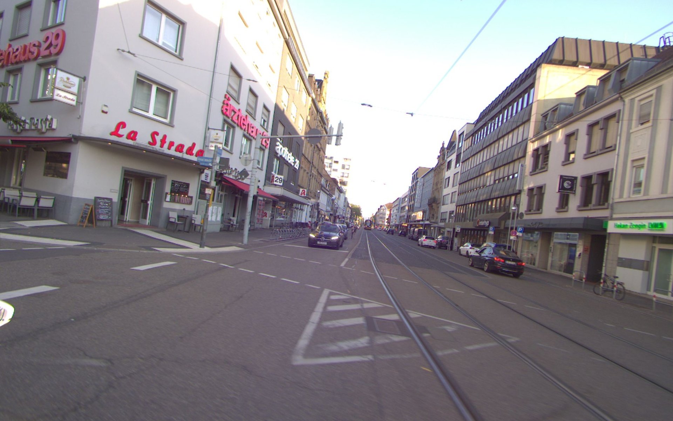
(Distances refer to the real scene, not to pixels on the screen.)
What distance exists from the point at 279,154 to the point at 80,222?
20.1 meters

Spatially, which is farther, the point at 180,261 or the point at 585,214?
the point at 585,214

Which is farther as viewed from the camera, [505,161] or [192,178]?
[505,161]

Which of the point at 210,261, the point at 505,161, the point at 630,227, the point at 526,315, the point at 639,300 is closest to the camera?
the point at 526,315

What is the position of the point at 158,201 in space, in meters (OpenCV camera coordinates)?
(-8.44, -0.86, 16.28)

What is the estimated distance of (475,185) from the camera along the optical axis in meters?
47.7

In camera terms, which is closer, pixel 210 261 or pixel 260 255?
pixel 210 261

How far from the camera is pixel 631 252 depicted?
60.5ft

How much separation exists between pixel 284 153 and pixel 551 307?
27.9 meters

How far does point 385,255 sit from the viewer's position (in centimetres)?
1867

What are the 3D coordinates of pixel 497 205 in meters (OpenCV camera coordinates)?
(17.98, -1.62, 38.92)

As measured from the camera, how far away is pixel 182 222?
16958 mm

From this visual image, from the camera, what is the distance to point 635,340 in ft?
22.8

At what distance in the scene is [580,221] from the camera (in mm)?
20765

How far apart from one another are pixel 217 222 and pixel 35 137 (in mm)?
8502

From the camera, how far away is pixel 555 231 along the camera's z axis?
26.1m

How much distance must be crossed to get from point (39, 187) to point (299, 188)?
28105 mm

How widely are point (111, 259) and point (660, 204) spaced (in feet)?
75.4

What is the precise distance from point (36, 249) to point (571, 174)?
28.3m

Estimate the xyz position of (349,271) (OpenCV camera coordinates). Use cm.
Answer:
(35, 153, 1072)

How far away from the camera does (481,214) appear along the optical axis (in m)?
39.7

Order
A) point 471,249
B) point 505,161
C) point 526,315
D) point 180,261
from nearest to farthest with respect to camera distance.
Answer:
point 526,315 < point 180,261 < point 471,249 < point 505,161

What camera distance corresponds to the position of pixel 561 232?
25.8 m
